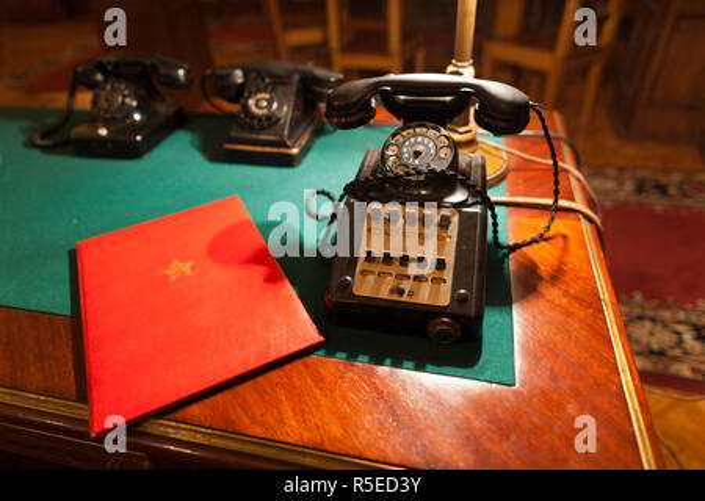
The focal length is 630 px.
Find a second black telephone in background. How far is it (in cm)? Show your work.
Location: (121, 105)
Edge pixels: (36, 146), (188, 69)
Apparent span = √((188 - 36)² + (146 - 69)²) = 170 px
Physical span ≈ 26.9 cm
Depth = focal length × physical span / apparent span = 630 × 26.9 / 170 = 99.7 cm
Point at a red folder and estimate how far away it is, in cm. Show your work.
Location: (180, 309)
Edge pixels: (86, 356), (278, 265)
Apparent span = √((278 - 86)² + (356 - 265)²) = 212 px
Physical span ≈ 22.4 cm
Depth = focal length × physical span / apparent span = 630 × 22.4 / 212 = 66.6 cm
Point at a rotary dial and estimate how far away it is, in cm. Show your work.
Location: (419, 149)
Edge pixels: (383, 152), (453, 144)
Apparent span = √((453 - 383)² + (152 - 144)²) = 70 px
Physical span ≈ 8.0 cm
Depth = focal length × physical span / apparent span = 630 × 8.0 / 70 = 72.0 cm
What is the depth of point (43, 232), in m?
0.827
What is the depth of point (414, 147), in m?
0.703
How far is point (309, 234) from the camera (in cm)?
78.0
